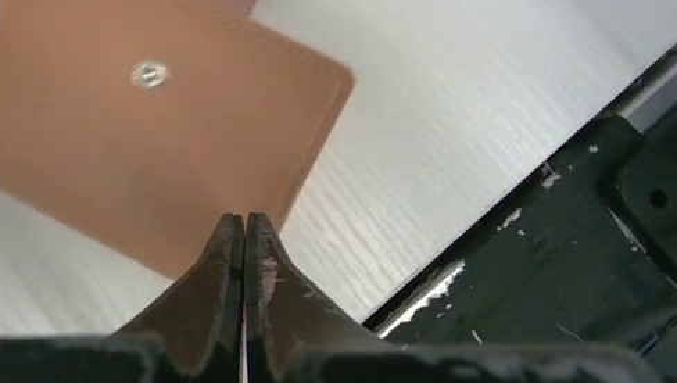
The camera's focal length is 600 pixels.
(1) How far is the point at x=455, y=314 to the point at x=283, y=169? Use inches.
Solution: 2.9
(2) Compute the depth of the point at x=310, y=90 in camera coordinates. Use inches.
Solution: 7.3
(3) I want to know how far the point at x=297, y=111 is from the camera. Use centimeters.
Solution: 18.5
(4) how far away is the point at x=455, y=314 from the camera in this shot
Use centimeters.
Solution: 20.5
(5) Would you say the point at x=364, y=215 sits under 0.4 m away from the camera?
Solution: yes
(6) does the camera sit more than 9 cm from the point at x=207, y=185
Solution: yes
